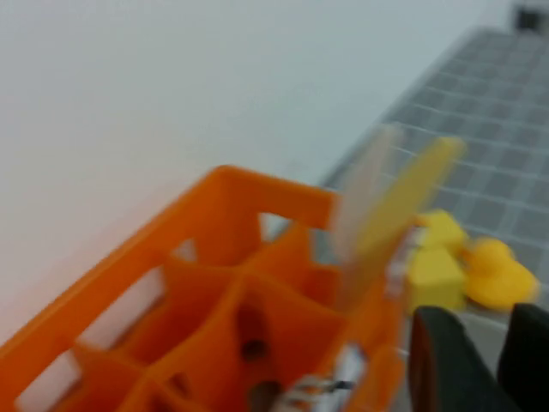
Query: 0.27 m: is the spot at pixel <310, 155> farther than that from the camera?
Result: yep
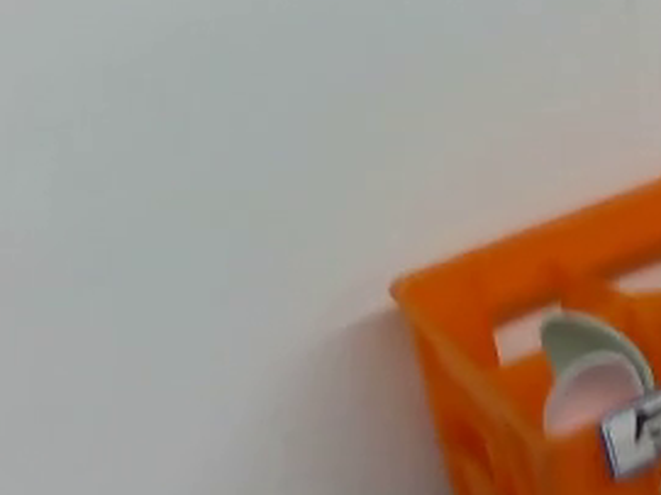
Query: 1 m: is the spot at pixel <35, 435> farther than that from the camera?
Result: nope
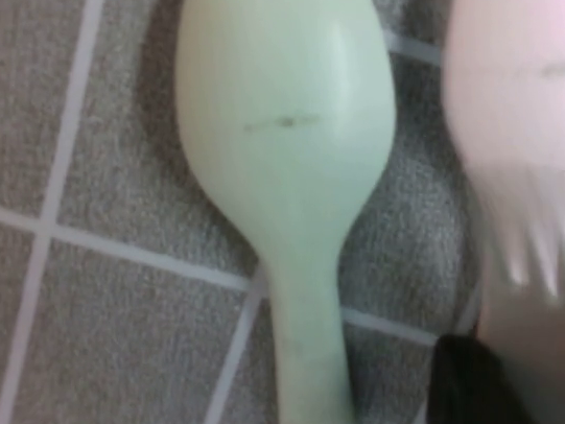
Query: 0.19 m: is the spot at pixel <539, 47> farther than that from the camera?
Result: nope
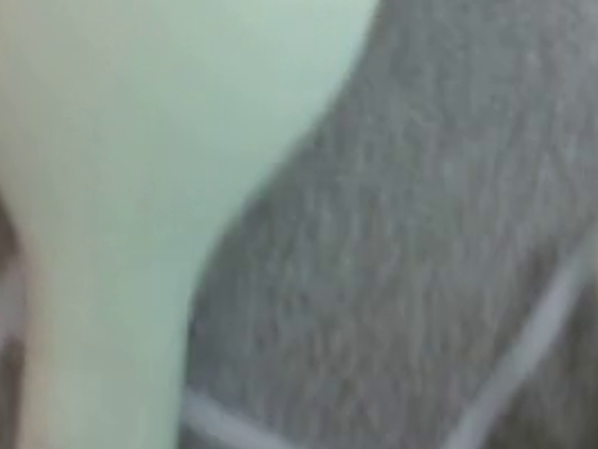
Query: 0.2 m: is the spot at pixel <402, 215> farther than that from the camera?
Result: nope
